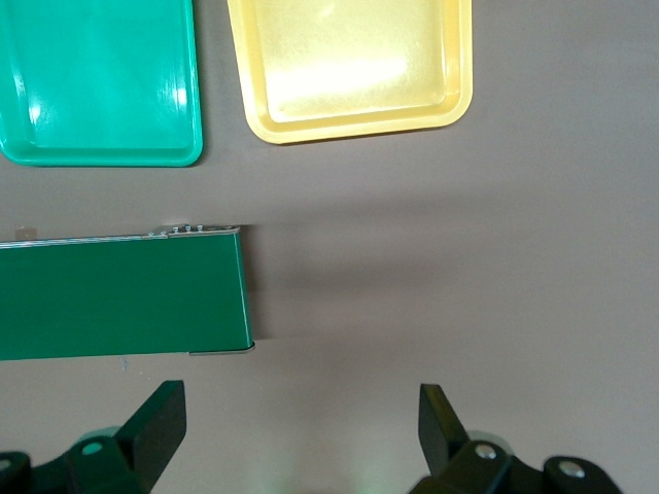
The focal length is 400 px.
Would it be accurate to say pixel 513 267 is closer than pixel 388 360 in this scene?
Yes

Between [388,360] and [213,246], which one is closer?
[213,246]

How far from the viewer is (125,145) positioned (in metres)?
0.504

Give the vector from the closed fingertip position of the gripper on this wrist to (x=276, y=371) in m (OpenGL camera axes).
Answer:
(-0.071, -0.121, -0.424)

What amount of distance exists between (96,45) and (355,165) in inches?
13.53

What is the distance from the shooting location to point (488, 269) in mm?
540

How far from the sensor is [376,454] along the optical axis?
24.59 inches

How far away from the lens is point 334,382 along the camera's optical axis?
23.25 inches

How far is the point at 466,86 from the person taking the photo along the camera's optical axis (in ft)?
1.500

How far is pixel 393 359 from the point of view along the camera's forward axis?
57.8 centimetres

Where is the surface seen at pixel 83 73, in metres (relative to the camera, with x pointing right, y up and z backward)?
(-0.303, 0.214, -0.482)

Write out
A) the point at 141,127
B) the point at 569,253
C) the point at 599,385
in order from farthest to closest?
the point at 599,385
the point at 569,253
the point at 141,127

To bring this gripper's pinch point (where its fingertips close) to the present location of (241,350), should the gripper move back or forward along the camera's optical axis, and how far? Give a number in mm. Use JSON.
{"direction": "forward", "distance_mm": 341}

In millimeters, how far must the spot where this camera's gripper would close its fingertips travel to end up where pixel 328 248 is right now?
377

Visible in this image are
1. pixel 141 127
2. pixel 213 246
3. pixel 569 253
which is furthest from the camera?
pixel 569 253

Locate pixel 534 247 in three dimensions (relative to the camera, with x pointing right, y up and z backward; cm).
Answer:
(27.1, 0.2, -53.1)

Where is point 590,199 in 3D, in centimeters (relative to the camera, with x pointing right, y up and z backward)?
(33.5, 6.4, -51.2)

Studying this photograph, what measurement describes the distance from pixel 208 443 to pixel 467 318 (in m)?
0.444

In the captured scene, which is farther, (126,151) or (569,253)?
(569,253)

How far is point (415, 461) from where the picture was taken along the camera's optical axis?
2.056 feet

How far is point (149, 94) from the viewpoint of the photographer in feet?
1.598

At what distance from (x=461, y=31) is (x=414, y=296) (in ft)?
1.083

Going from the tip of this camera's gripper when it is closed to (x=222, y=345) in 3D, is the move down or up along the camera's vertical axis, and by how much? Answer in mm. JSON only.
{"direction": "down", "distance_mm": 62}

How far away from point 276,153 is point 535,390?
0.507 m

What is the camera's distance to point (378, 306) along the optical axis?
1.828ft

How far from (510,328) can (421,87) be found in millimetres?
350

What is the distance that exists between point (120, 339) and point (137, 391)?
15.0 cm
